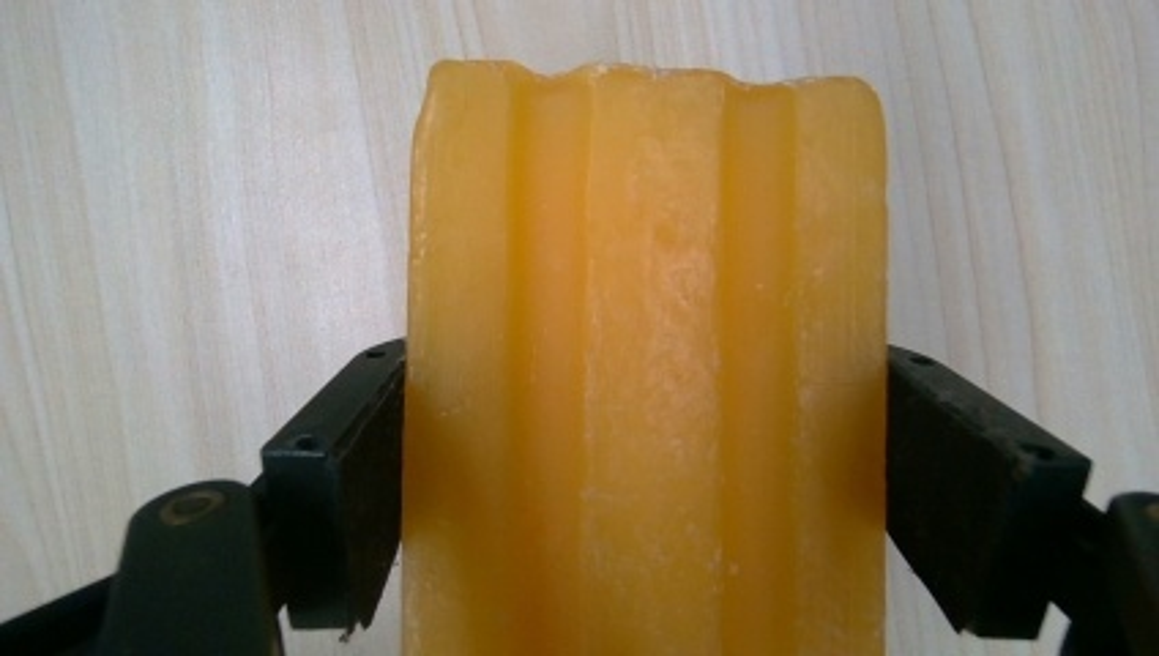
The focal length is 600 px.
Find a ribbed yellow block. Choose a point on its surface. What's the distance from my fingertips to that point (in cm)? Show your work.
Where the fingertips would meet: pixel (625, 362), depth ≈ 11.2 cm
Ribbed yellow block: pixel (643, 356), depth ≈ 7.6 cm
Forward = object depth - fingertip depth = 7.6 - 11.2 = -3.6 cm
Right of the fingertips ≈ -0.1 cm
Down from the fingertips ≈ -0.3 cm
Straight-line distance = √(forward² + right² + down²) = √((-3.6)² + (-0.1)² + (-0.3)²) = 3.6 cm
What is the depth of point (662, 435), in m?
0.076
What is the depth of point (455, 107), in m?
0.078
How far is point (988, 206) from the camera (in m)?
0.173
